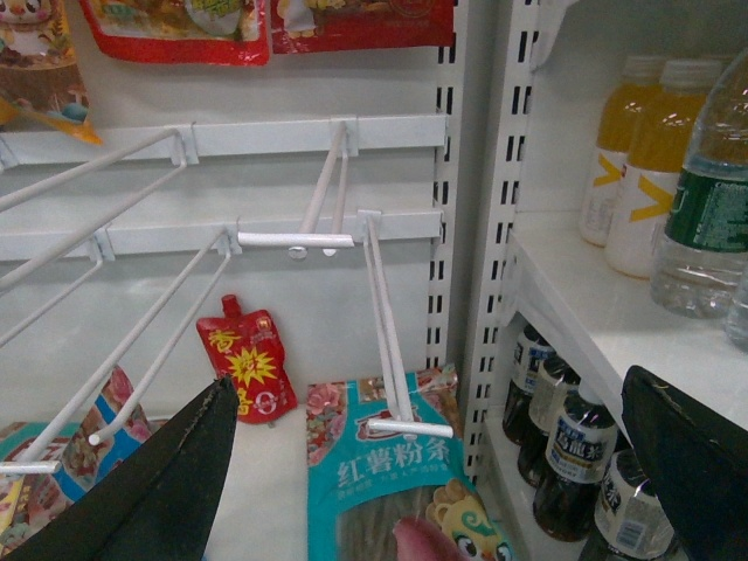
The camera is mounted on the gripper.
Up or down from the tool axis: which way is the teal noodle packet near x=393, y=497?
down

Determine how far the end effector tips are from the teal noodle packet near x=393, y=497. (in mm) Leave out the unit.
413

